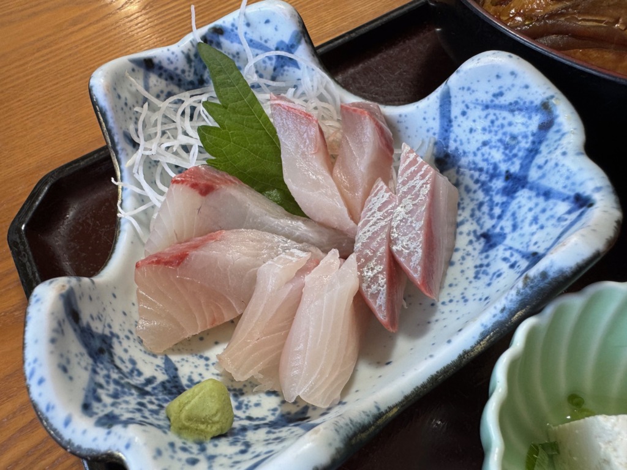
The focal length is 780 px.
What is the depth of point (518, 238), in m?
0.254
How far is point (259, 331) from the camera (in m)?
0.248
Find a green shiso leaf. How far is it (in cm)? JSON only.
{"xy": [242, 133], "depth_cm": 28.7}
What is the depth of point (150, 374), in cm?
25.3
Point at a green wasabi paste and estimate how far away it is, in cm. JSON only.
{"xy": [201, 411], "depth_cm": 23.3}
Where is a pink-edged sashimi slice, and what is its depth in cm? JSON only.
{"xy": [231, 212], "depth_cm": 27.0}
